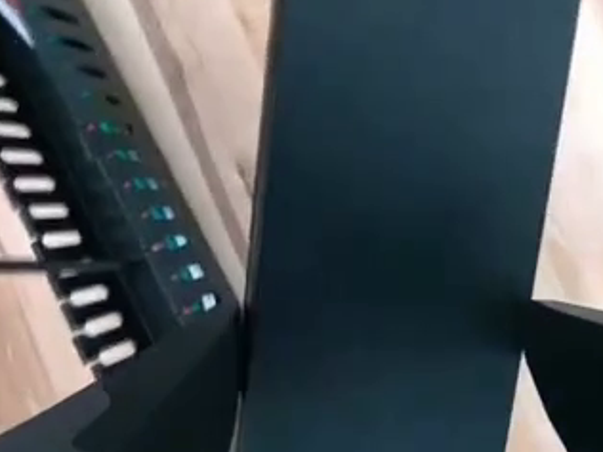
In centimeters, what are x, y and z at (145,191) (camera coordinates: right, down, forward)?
(-6.7, -1.5, 27.2)

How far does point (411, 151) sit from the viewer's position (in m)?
0.100

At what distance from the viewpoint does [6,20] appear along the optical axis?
0.295m

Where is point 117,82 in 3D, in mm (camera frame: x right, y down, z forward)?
(-85, -66, 289)

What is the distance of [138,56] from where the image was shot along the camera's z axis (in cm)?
29.2

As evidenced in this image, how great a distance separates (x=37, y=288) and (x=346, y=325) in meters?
0.255

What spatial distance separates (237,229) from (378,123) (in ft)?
0.615

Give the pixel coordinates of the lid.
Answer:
(409,176)

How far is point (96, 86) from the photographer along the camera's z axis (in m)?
0.276

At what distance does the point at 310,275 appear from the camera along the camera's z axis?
0.101 meters

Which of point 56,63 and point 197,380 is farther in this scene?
point 56,63

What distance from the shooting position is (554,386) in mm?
97

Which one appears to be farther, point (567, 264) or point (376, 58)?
point (567, 264)

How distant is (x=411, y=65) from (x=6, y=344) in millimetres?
294

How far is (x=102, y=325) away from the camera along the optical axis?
0.274 metres

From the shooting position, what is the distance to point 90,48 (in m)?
0.285

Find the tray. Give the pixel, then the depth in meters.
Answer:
[65,199], 0.289 meters

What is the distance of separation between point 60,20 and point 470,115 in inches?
9.24

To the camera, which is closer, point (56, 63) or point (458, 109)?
point (458, 109)
